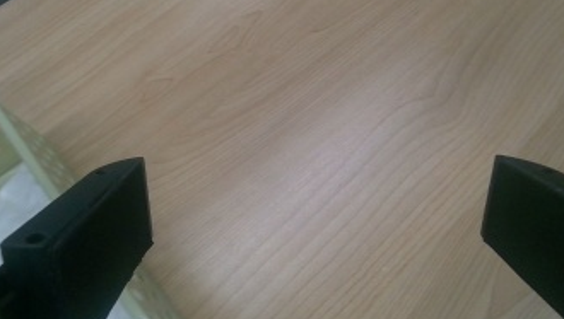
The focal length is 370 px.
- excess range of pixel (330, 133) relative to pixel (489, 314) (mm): 48
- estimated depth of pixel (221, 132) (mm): 285
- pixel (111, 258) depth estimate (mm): 79
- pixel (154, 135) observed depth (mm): 287
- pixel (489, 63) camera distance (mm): 295
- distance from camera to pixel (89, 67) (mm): 313
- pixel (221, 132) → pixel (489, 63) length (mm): 219
